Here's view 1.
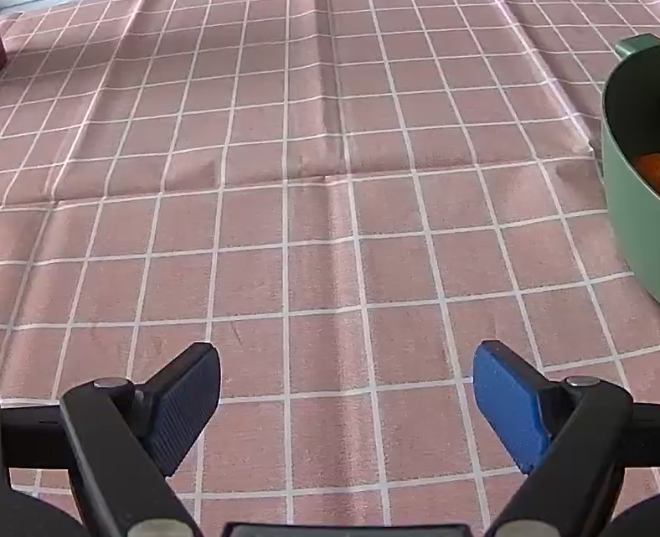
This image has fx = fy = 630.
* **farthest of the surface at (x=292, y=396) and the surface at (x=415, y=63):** The surface at (x=415, y=63)
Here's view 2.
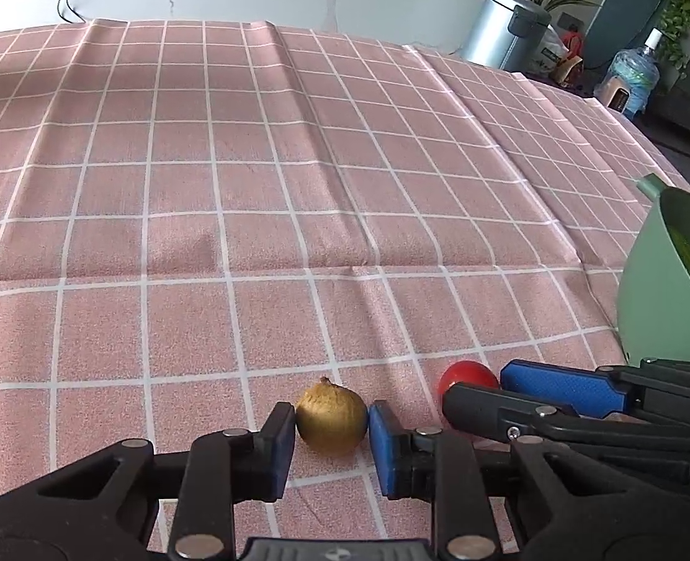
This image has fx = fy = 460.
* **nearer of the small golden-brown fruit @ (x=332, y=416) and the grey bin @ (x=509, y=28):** The small golden-brown fruit
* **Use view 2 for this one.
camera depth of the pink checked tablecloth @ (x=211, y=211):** 23.3 cm
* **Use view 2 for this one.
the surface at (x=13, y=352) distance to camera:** 15.3 cm
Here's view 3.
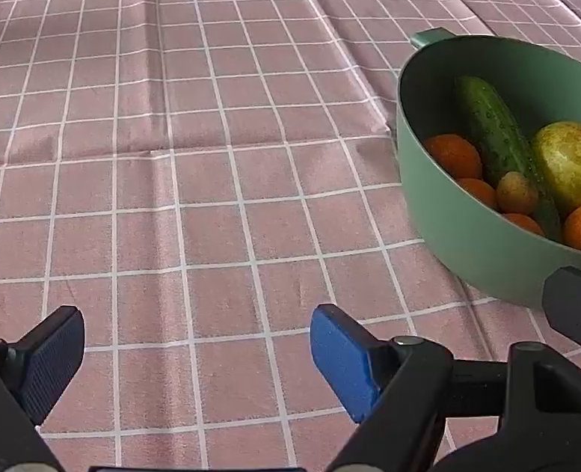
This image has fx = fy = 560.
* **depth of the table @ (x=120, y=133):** 37.3 cm
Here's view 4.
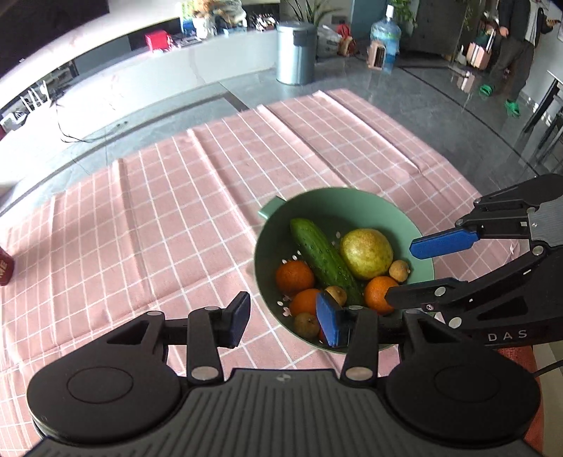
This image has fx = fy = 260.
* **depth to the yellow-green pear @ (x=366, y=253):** 29.2 cm
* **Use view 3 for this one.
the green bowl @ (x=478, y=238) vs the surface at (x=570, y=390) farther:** The green bowl @ (x=478, y=238)
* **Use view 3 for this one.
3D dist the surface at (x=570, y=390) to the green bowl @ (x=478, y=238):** 18.4 cm
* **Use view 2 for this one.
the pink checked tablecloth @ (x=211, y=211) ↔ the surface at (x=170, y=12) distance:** 148.5 cm
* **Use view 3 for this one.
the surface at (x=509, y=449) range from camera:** 7.0 cm
